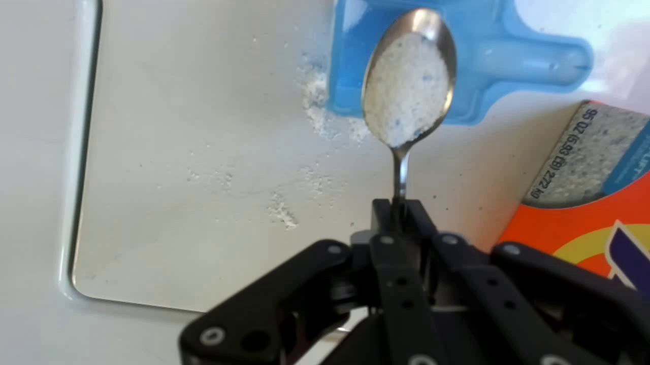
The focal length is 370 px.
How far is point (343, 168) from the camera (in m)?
0.226
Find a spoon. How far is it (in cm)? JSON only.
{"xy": [400, 170], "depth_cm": 16.6}
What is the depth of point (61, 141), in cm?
19.5
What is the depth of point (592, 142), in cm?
22.3
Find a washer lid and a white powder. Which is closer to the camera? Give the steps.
Washer lid: at (152, 244), depth ≈ 22.5 cm
White powder: at (408, 89), depth ≈ 15.1 cm
Comparison: 15.1 < 22.5
Answer: white powder
